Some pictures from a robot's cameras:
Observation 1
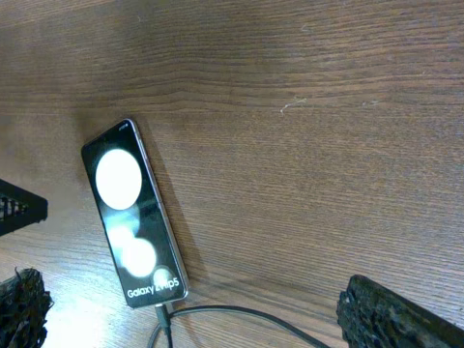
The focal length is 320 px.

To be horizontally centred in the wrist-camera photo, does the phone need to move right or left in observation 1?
right

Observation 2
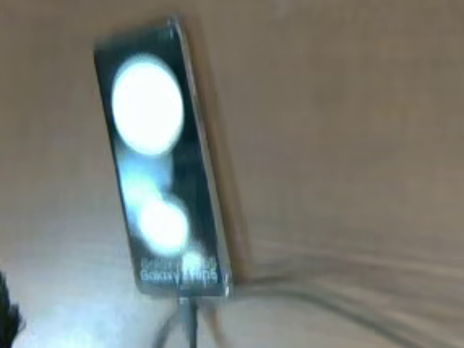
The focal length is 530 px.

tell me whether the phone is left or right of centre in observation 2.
left

